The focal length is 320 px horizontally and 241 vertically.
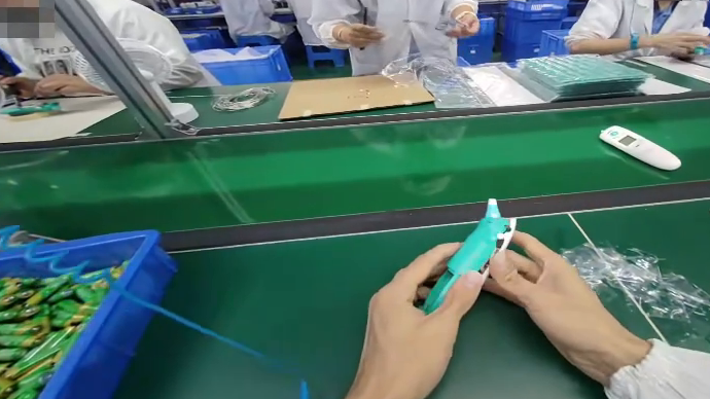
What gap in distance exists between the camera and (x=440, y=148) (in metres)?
1.230

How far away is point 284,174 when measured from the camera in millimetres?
1251

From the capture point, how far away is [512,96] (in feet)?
2.277

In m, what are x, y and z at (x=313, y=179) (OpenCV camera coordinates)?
(-0.146, -0.103, 1.269)

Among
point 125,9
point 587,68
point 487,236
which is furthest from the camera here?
point 125,9

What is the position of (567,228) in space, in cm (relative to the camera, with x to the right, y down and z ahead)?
(25.6, 5.1, 36.9)

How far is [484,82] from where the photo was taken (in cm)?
79.6

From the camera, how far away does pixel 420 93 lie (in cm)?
71.1

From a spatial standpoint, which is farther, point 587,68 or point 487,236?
point 587,68

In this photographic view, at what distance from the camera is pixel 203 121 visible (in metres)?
0.797

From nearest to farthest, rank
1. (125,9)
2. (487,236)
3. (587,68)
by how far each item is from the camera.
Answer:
(487,236)
(587,68)
(125,9)

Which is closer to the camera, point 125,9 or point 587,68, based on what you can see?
point 587,68

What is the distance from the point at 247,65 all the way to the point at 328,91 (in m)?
1.313

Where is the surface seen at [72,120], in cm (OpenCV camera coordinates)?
(-69.6, -27.7, 93.4)

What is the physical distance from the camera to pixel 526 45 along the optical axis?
232.3 centimetres

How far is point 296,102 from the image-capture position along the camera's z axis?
2.607 ft

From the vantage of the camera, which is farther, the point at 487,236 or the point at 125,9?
the point at 125,9

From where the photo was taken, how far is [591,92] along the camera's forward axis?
56.7 centimetres

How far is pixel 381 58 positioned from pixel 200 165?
0.667 metres

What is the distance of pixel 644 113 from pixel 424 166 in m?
0.888

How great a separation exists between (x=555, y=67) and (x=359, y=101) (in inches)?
20.02

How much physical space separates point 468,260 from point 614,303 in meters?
0.155

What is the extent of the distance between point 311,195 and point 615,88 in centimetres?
107.3
